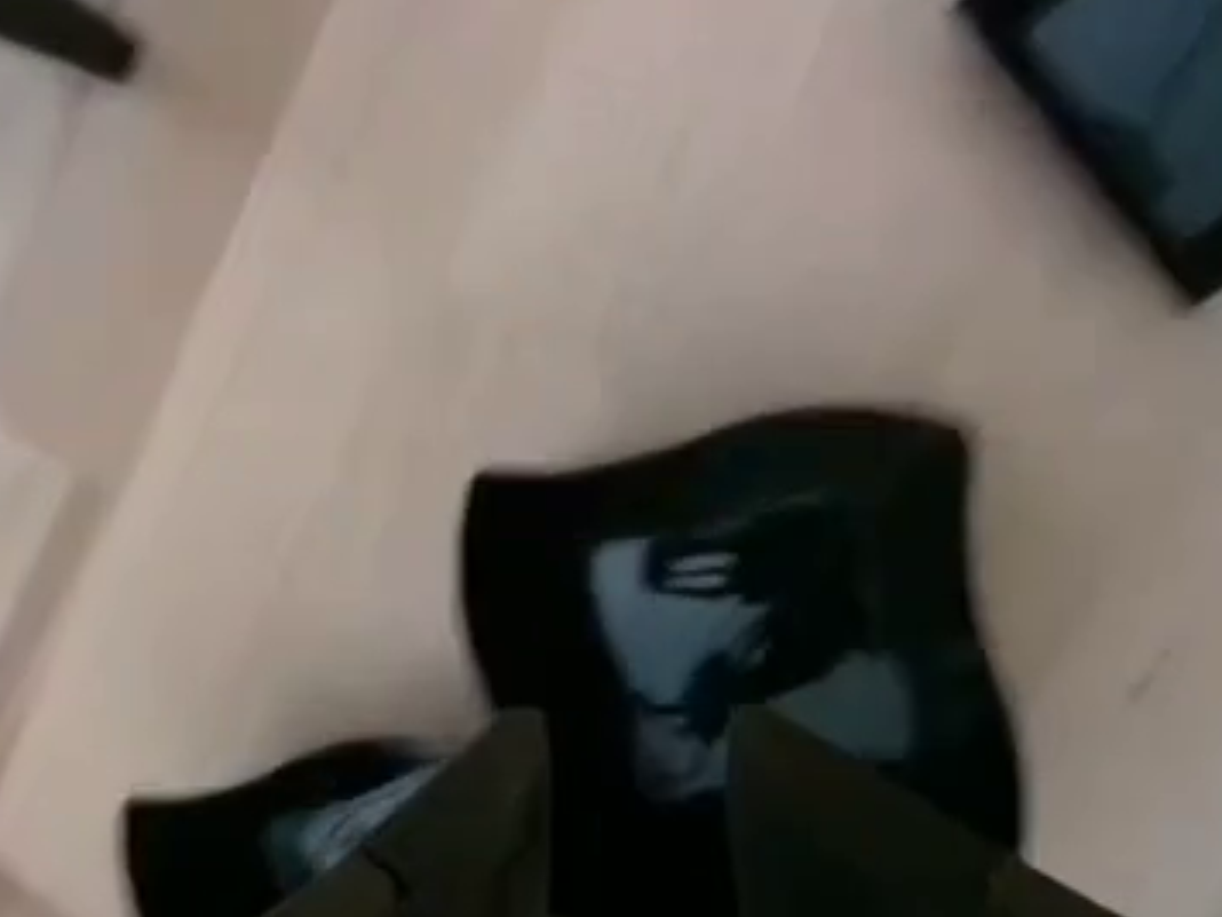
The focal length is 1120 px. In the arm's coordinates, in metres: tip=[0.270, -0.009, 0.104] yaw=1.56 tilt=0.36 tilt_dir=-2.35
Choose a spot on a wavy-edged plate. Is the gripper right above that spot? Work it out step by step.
Wavy-edged plate: pixel (784, 606)
Going straight down, the gripper lands at: (698, 620)
Offset right in the image ≈ 0.015 m
Offset up in the image ≈ 0.003 m
Image right, in the arm's axes = (cos(yaw), sin(yaw)) = (cos(1.56), sin(1.56)) = (0.011, 1.000)
Image up, in the arm's axes = (-sin(yaw), cos(yaw)) = (-1.000, 0.011)
Move = offset right × image right + offset up × image up = 0.015 × (0.011, 1.000) + 0.003 × (-1.000, 0.011) = (-0.003, 0.015) m
New position = tip + move = (0.270, -0.009) + (-0.003, 0.015) = (0.267, 0.006) m
Distance to move = √((-0.003)² + 0.015²) = 0.015 m
Lined up (within 0.02 m)? 0.015 < 0.02, so yes
